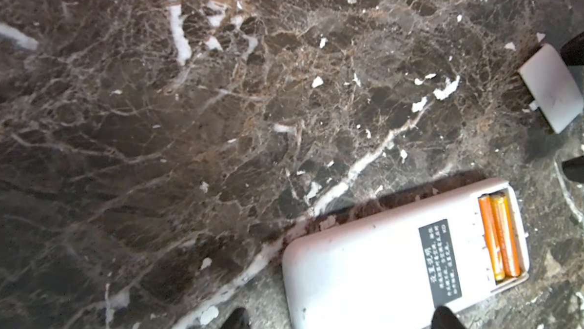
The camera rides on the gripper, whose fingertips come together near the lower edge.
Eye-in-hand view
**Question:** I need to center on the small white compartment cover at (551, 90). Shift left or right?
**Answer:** From what I can see, right.

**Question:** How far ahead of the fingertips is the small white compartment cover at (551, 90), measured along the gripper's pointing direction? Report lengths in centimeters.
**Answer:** Roughly 14.1 centimeters.

